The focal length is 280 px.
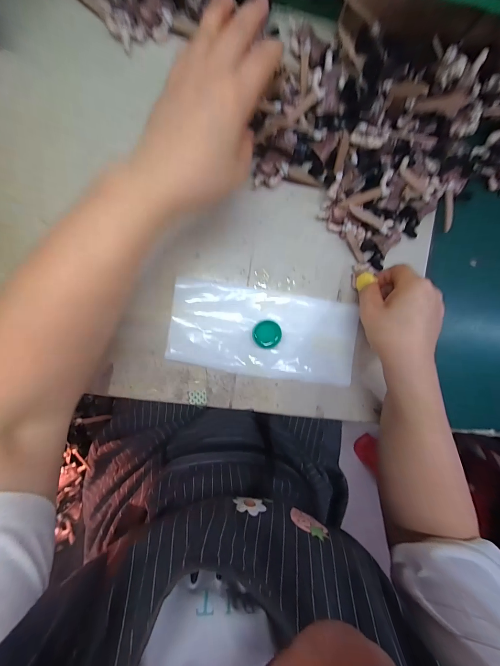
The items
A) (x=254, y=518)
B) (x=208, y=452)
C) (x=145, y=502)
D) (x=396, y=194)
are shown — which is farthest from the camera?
(x=208, y=452)

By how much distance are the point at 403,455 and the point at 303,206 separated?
0.949 feet

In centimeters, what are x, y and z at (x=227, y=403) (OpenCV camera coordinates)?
(-2.6, 8.1, 31.6)

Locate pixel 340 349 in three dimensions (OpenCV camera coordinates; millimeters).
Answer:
(108, 20, 330)

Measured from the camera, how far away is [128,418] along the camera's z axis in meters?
0.43

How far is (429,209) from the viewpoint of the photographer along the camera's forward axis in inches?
12.16

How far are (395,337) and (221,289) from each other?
0.18 metres

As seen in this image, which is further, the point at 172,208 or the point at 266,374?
the point at 266,374

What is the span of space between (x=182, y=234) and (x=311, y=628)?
1.129ft

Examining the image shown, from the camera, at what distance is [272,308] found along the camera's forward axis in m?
0.32

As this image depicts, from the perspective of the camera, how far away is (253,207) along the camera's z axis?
12.14 inches

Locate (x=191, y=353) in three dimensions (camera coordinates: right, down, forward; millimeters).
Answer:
(-65, 23, 307)

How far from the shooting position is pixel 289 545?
24.4 cm

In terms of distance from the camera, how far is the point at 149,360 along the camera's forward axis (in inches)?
11.97

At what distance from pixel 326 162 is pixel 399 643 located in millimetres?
423

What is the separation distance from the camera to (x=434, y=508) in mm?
276

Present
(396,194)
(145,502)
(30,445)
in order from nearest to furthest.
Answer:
(30,445)
(396,194)
(145,502)

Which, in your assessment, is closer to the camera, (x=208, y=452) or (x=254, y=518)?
(x=254, y=518)

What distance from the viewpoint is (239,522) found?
25.6 centimetres

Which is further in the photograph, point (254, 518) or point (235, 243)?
point (235, 243)

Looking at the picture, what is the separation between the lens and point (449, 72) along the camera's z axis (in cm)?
25.8

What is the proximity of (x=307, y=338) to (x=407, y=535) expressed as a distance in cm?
23.8

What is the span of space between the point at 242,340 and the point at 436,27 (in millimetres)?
376
